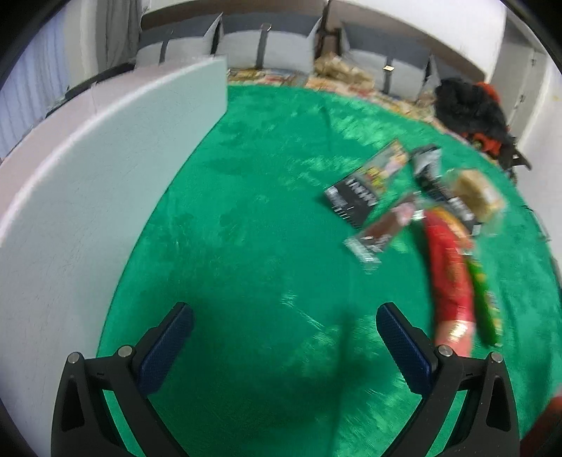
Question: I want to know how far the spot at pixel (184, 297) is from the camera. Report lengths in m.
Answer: roughly 0.126 metres

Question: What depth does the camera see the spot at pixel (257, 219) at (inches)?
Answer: roughly 6.7 inches

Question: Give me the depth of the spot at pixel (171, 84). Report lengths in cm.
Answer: roughly 13.5 centimetres

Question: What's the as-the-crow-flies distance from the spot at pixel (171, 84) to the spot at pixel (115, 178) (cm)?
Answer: roughly 10.1 centimetres

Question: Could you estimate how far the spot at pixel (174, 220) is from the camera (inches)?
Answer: roughly 6.4 inches

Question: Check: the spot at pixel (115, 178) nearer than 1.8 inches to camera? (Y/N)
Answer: N

